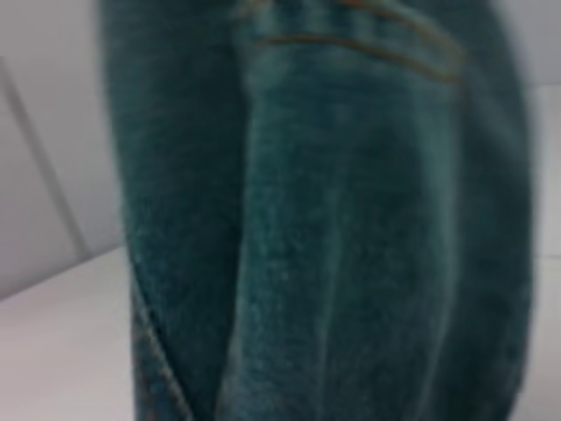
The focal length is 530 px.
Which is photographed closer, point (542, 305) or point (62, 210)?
point (542, 305)

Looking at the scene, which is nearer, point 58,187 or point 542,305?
point 542,305

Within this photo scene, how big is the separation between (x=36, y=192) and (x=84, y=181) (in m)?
0.06

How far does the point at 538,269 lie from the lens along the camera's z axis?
0.41m

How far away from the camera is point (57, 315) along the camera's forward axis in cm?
56.7

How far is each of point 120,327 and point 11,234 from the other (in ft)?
0.77

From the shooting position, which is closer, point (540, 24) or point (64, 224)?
point (64, 224)

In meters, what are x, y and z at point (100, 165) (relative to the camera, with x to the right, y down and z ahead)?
(-0.241, -0.060, 0.692)

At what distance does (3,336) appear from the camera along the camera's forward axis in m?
0.55

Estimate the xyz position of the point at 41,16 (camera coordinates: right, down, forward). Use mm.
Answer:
(-285, -227, 623)

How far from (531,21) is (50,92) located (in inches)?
30.28

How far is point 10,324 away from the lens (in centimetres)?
57.3

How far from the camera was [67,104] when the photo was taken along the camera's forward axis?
25.72 inches

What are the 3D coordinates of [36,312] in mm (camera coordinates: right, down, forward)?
(-274, 111, 588)

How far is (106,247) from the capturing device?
28.30 inches

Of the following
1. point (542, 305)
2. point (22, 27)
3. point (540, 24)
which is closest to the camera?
point (542, 305)

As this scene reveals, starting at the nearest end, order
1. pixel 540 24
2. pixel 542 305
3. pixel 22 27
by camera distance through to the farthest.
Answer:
pixel 542 305 < pixel 22 27 < pixel 540 24

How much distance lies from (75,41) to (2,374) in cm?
39.4

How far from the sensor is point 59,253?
0.68 metres

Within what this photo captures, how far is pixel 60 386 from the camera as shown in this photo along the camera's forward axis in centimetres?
42.6

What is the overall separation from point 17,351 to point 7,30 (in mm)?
353

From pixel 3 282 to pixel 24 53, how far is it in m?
0.27

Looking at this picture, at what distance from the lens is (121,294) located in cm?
57.8
